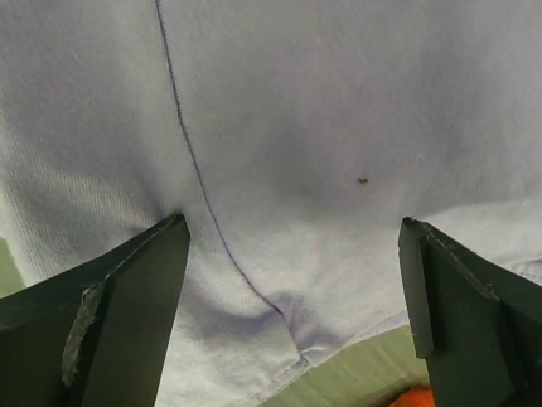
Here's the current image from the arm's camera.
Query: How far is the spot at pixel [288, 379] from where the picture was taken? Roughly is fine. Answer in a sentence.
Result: It's 20 centimetres away.
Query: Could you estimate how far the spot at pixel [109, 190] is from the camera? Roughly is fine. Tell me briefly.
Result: Around 13 centimetres.
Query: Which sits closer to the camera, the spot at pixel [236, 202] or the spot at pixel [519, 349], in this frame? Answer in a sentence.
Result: The spot at pixel [519, 349] is in front.
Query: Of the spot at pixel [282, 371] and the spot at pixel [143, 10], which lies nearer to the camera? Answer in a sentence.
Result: That would be the spot at pixel [143, 10].
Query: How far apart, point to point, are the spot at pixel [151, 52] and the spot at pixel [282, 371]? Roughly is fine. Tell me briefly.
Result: ~13 centimetres
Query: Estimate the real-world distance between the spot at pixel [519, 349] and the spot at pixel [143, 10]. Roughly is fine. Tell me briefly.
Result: About 10 centimetres apart.
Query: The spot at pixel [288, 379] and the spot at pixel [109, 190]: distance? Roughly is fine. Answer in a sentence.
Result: It comes to 11 centimetres.
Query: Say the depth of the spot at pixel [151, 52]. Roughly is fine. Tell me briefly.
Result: Somewhere near 12 centimetres.
